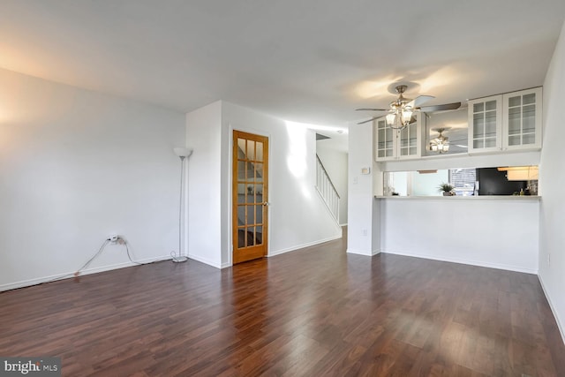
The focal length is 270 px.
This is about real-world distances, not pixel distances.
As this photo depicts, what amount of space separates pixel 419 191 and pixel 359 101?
207cm

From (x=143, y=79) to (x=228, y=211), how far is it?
213cm

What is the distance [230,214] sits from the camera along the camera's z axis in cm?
426

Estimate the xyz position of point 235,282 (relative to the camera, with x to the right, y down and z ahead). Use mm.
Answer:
(-608, 1216, 3443)

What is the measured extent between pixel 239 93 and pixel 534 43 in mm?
3217

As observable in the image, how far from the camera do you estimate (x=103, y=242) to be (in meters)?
3.92

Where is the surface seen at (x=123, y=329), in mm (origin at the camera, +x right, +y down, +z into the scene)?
(-1366, 1211, 2293)

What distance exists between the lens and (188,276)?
12.1 feet

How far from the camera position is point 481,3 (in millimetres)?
1943

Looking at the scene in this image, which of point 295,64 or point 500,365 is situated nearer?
point 500,365

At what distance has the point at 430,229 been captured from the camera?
464cm

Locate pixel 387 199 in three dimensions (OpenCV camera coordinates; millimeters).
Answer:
(2011, 219, 5098)

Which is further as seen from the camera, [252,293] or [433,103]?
[433,103]

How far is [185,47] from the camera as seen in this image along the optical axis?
2.59 meters

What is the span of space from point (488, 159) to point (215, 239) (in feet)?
14.4

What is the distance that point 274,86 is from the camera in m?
3.52

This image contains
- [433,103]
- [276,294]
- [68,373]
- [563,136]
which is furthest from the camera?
[433,103]

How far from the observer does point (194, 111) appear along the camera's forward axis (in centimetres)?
469

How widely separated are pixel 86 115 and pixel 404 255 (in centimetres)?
556

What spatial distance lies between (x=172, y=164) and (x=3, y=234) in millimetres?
2264

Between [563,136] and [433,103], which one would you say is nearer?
[563,136]

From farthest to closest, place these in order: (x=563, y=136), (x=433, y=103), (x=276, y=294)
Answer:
(x=433, y=103), (x=276, y=294), (x=563, y=136)

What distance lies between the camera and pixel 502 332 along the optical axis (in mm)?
2232
